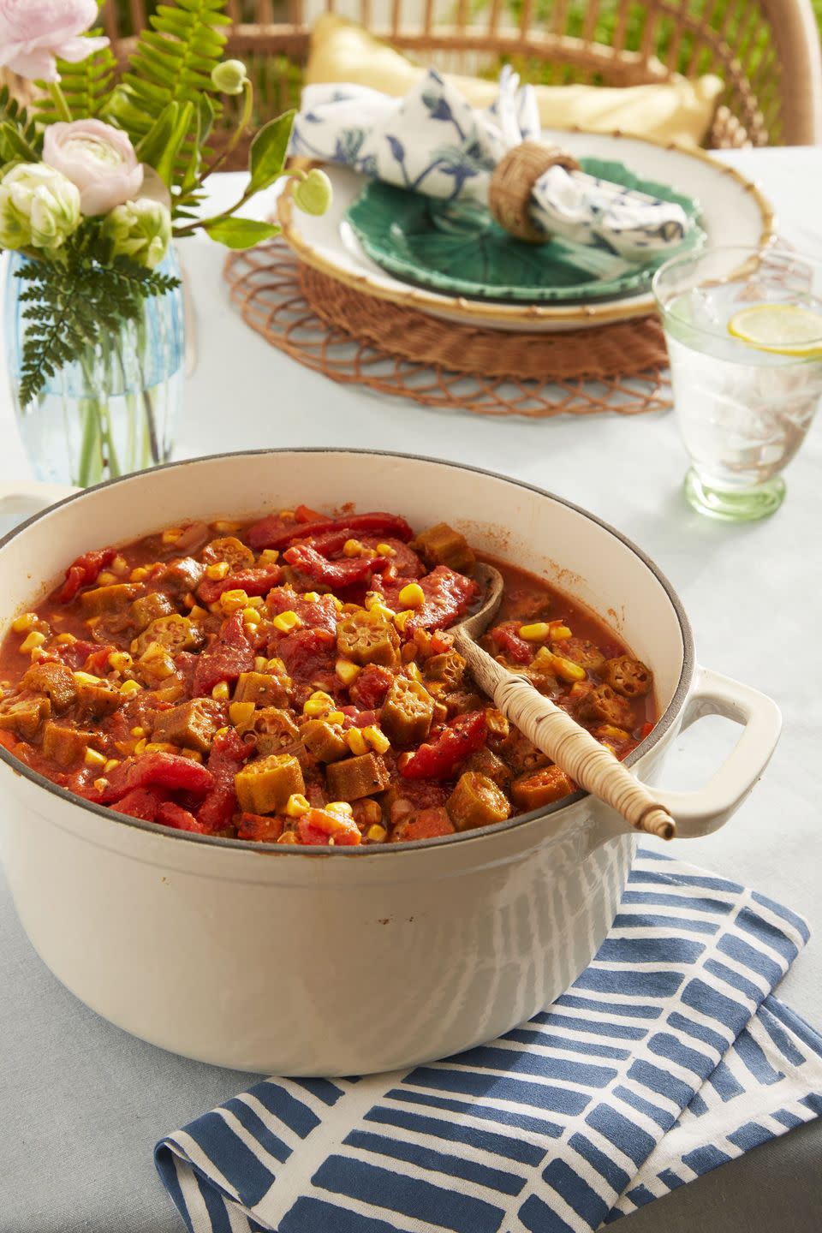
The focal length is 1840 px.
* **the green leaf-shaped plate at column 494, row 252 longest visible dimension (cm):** 20
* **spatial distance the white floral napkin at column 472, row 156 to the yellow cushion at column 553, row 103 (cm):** 30
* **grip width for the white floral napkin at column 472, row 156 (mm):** 81
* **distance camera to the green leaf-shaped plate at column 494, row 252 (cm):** 108
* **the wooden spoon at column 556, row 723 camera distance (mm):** 680
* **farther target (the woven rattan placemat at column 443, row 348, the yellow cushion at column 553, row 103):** yellow cushion
